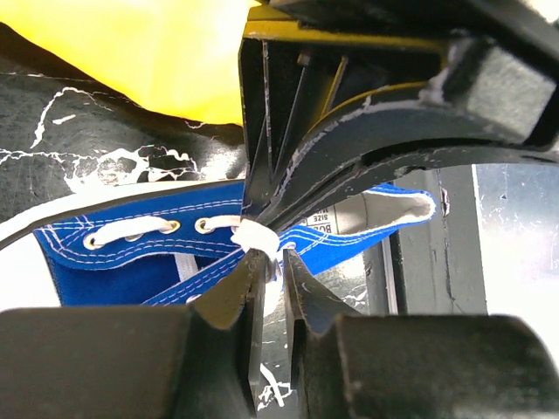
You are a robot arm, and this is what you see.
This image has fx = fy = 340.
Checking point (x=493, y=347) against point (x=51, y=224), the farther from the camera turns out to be point (x=51, y=224).
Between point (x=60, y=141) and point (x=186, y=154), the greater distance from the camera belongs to point (x=186, y=154).
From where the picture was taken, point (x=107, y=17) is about 17 cm away.
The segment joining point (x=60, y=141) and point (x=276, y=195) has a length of 13 cm.
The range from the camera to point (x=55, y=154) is 18 cm.
